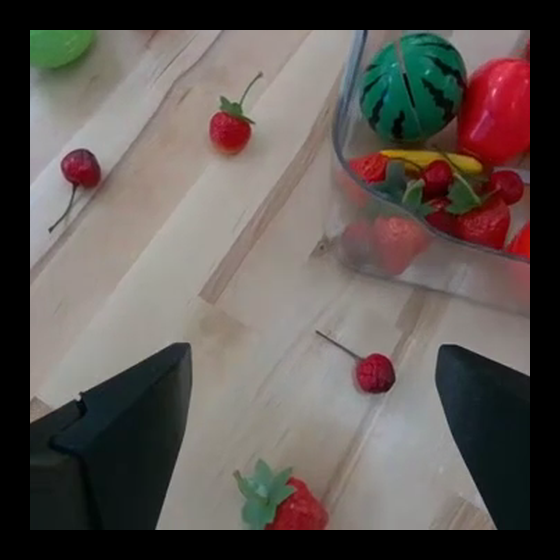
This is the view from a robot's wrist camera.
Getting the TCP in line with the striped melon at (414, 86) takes 7 cm to the right and 7 cm up.
